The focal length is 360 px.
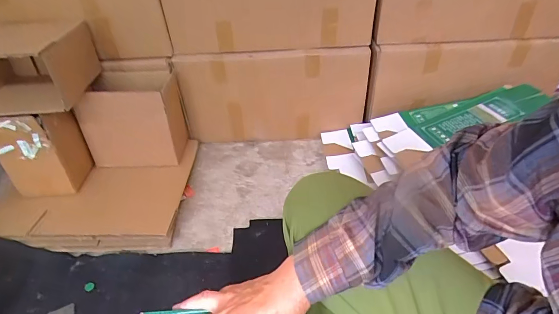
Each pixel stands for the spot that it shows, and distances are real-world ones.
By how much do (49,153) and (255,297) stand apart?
0.796 meters

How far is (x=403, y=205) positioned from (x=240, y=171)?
0.811m

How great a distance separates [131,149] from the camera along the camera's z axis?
1066 millimetres

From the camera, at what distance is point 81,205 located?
964 millimetres

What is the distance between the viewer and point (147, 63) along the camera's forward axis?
1.031m

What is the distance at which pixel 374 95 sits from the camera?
42.64 inches

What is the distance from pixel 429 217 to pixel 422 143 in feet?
2.169

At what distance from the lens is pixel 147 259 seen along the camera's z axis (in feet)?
2.956

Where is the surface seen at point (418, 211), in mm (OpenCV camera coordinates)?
(135, 53, 347)

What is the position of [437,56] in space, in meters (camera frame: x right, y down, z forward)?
(0.474, -0.302, 1.064)

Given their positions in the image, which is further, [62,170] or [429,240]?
[62,170]

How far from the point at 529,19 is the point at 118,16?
45.59 inches

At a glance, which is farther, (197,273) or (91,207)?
(91,207)

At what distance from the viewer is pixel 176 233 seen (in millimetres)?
945

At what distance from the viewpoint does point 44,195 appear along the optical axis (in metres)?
0.977

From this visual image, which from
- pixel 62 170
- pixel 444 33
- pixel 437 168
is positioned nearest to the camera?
pixel 437 168

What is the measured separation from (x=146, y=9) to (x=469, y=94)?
3.293 ft

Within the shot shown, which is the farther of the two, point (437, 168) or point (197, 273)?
point (197, 273)

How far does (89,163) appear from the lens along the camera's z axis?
1.051 meters

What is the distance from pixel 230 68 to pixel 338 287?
0.830 metres

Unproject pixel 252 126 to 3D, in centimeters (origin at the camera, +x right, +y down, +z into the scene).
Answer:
(-9.4, -10.8, 124.9)

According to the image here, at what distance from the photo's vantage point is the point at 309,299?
1.157ft

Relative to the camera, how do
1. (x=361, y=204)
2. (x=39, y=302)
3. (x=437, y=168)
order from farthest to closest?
1. (x=39, y=302)
2. (x=361, y=204)
3. (x=437, y=168)
